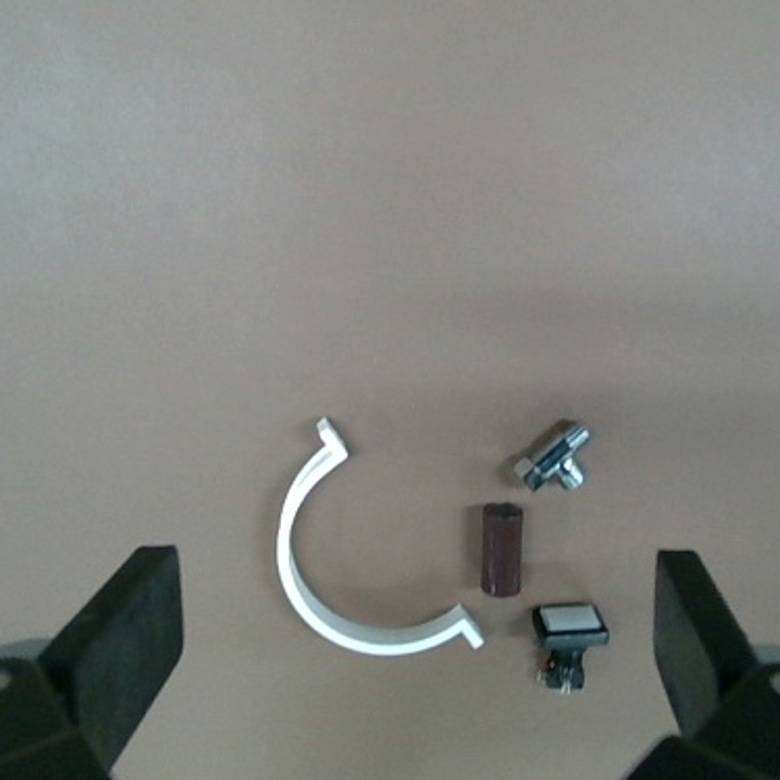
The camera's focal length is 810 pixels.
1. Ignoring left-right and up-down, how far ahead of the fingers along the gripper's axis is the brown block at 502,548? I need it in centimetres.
Roughly 39.6 cm
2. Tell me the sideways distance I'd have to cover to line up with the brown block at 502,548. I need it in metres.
Right: 0.034 m
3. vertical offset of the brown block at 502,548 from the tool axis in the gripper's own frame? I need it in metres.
Down: 0.157 m
